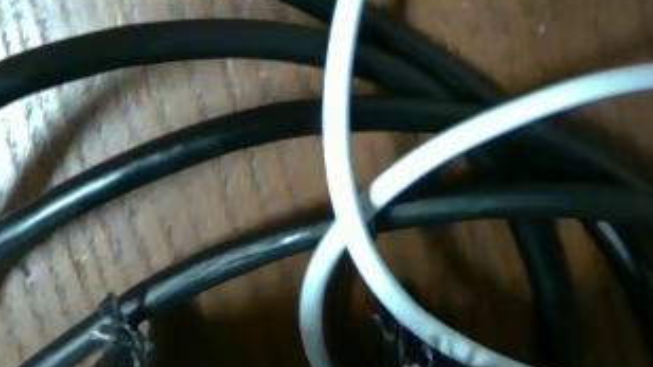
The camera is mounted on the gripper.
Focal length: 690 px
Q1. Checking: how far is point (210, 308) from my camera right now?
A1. It's 9.9 centimetres away.

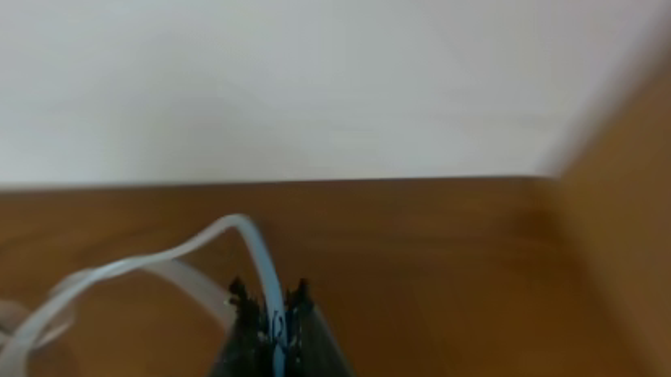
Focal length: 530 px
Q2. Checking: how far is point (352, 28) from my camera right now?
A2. It's 57.2 centimetres away.

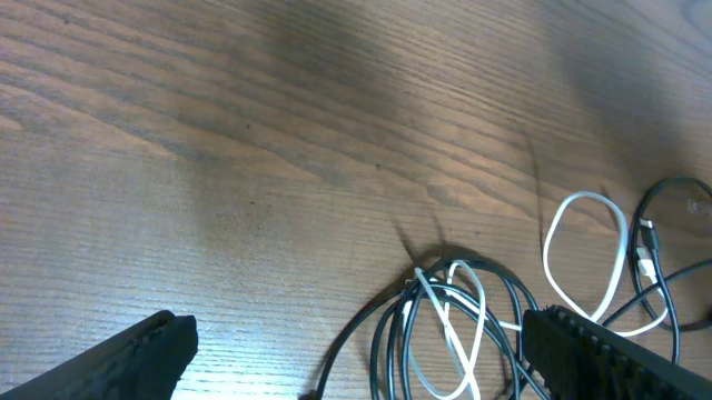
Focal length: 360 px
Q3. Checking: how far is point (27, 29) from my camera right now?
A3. It's 18.8 centimetres away.

